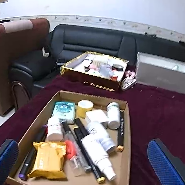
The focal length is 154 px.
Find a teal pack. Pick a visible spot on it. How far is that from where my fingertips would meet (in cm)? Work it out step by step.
Where the fingertips would meet: at (80, 137), depth ≈ 13.1 cm
Teal pack: at (64, 110), depth ≈ 38.9 cm
Forward = object depth - fingertip depth = 38.9 - 13.1 = 25.8 cm
Right of the fingertips ≈ -4.2 cm
Down from the fingertips ≈ -0.1 cm
Straight-line distance = √(forward² + right² + down²) = √(25.8² + (-4.2)² + (-0.1)²) = 26.1 cm
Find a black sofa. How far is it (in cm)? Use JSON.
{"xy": [106, 42], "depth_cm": 154.4}
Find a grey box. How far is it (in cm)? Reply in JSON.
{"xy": [163, 75], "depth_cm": 56.3}
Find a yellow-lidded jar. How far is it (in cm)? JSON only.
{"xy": [85, 107], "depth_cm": 38.9}
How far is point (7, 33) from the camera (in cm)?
117.8
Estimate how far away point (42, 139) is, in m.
0.313
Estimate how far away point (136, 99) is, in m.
0.512
